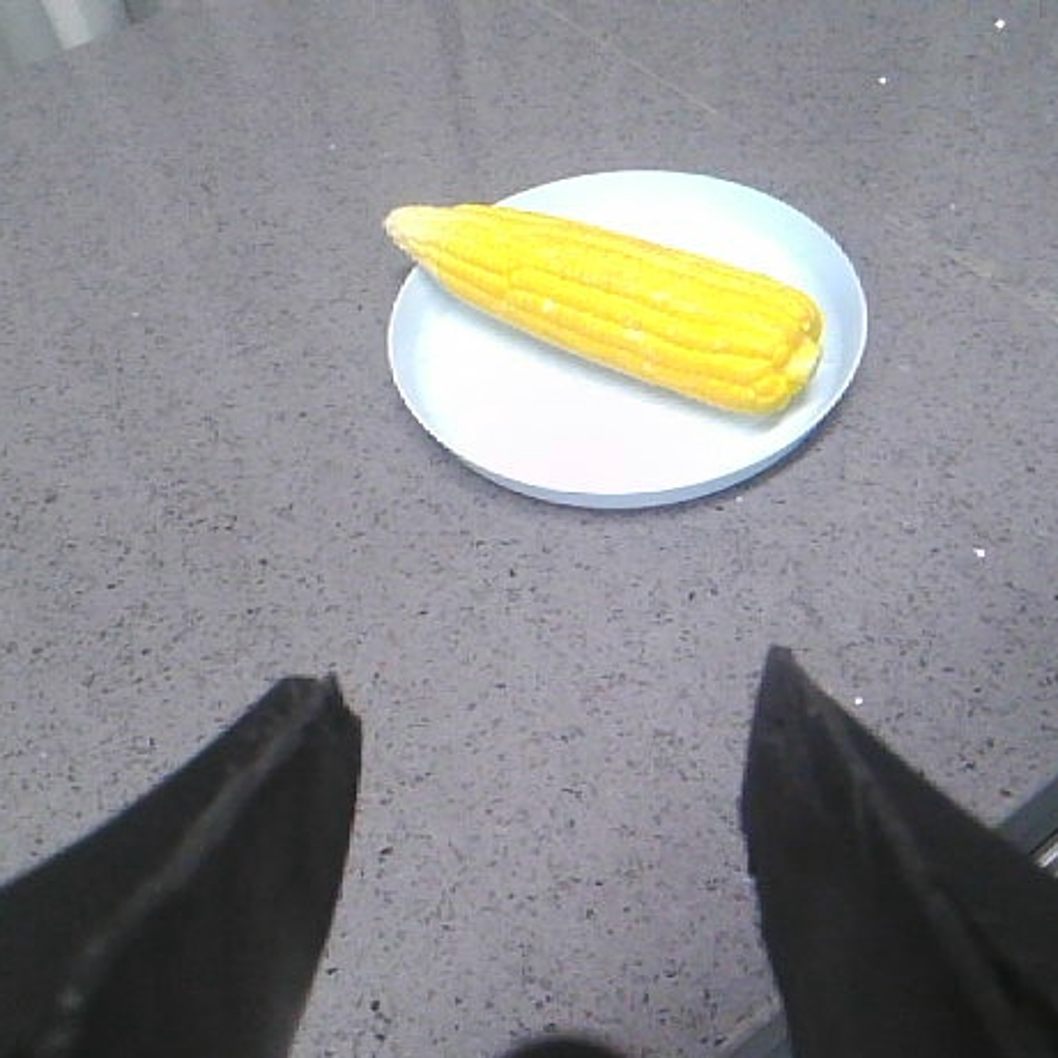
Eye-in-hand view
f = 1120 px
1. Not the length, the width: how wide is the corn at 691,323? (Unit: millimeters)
About 46 millimeters, judging by the image.
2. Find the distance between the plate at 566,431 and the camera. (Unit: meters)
Maybe 0.420 meters.
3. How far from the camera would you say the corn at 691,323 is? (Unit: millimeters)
395 millimeters.
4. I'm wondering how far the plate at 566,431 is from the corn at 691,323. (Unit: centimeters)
About 6.2 centimeters, straight-line.
